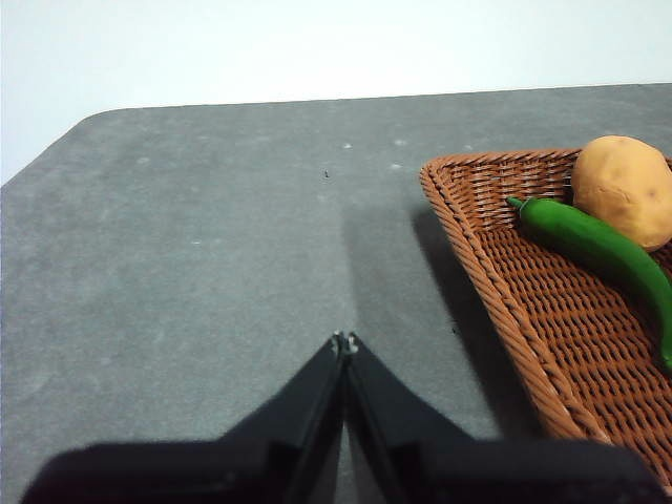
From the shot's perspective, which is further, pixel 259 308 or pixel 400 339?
pixel 259 308

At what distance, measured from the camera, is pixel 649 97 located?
0.704m

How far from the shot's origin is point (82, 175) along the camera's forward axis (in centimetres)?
51.8

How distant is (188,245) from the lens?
15.61 inches

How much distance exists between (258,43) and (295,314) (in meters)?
0.511

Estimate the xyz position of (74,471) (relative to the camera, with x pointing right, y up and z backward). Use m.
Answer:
(-0.030, -0.024, -0.053)

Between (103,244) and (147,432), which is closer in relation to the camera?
(147,432)

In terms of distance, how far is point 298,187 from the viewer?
1.583 feet

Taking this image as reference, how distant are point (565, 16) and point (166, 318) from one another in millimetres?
711

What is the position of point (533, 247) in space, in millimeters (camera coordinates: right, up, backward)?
(143, 4, -359)

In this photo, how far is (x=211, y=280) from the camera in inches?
13.91

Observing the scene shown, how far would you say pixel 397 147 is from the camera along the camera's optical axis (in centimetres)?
56.7

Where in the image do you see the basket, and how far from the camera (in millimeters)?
[495, 305], 229 millimeters

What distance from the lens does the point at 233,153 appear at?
561mm

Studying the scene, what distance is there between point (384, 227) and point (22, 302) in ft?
0.912

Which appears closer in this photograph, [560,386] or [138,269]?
[560,386]

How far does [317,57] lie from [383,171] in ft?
0.963

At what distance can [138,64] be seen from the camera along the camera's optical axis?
0.688 meters
